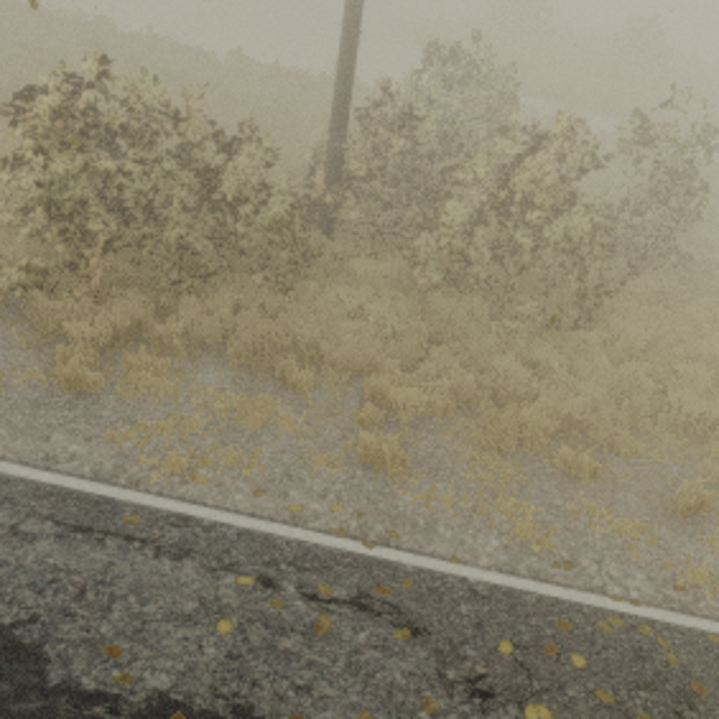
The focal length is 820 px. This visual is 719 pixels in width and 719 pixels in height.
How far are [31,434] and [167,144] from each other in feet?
31.1

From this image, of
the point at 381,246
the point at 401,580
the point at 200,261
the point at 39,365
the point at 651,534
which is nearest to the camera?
the point at 401,580

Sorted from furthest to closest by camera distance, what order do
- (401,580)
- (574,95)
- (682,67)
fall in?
1. (682,67)
2. (574,95)
3. (401,580)

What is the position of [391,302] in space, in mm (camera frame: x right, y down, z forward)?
(507, -762, 11888)

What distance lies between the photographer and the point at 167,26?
29837 millimetres

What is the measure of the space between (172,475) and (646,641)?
15.8 ft

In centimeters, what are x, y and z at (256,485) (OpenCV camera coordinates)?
(-101, 131, 830)

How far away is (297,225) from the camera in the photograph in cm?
1162

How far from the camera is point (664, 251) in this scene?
46.6 ft

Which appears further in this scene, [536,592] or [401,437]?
[401,437]

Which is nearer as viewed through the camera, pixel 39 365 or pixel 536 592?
pixel 536 592

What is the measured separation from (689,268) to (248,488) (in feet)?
34.9

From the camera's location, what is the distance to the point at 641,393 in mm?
10639

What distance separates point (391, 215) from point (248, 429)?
22.7 feet

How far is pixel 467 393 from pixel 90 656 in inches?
220

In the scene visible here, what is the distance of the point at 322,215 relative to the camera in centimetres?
1349

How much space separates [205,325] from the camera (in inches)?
416

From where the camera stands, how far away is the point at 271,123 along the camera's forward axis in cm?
1923

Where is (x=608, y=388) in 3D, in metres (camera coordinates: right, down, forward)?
(3.44, 0.43, 10.94)

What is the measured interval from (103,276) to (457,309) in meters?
4.64

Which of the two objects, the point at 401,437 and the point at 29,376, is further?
the point at 29,376

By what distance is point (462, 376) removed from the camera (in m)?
10.2

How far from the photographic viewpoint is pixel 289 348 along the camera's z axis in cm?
1089
